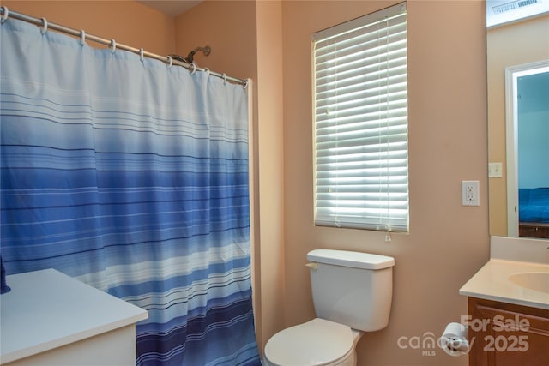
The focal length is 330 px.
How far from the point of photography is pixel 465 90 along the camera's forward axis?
5.02 feet

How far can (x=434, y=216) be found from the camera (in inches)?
63.9

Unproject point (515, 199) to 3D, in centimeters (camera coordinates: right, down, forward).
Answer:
(103, 7, 142)

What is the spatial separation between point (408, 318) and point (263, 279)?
0.83 m

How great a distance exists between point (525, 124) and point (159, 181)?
163 centimetres

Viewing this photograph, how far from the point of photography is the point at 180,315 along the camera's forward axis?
166 cm

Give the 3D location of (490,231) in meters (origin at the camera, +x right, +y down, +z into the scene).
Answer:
(0.95, 0.21, 1.46)

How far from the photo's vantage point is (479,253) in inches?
58.8

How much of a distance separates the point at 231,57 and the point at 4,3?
48.2 inches

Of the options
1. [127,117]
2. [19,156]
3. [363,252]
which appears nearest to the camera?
[19,156]

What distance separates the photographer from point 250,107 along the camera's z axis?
205 cm

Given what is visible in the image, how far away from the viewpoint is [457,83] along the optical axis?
1553 mm

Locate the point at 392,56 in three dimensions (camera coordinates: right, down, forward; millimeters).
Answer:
(621, -668, 1753)

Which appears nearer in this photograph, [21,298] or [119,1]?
[21,298]

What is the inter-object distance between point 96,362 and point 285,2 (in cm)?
216

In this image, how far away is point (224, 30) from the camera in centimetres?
218

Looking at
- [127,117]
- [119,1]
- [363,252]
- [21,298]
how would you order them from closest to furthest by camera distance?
[21,298] < [127,117] < [363,252] < [119,1]

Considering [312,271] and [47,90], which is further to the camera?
[312,271]

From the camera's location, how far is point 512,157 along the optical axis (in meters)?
1.42

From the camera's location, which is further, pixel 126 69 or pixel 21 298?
pixel 126 69

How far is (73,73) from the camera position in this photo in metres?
1.33

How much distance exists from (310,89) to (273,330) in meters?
1.54

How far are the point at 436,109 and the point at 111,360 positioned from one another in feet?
5.35
